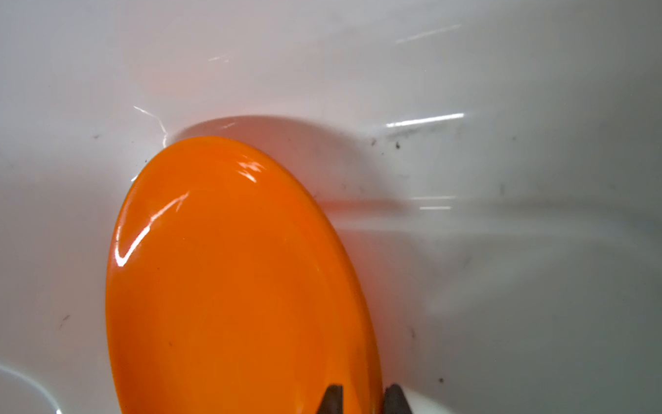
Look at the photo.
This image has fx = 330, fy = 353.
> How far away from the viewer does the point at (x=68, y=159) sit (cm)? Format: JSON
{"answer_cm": 15.7}
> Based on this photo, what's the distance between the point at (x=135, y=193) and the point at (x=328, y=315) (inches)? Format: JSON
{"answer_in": 3.8}
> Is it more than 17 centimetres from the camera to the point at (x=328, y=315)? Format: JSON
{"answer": false}
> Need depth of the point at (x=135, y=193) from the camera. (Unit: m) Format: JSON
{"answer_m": 0.144}
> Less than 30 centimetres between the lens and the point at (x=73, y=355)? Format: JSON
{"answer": true}
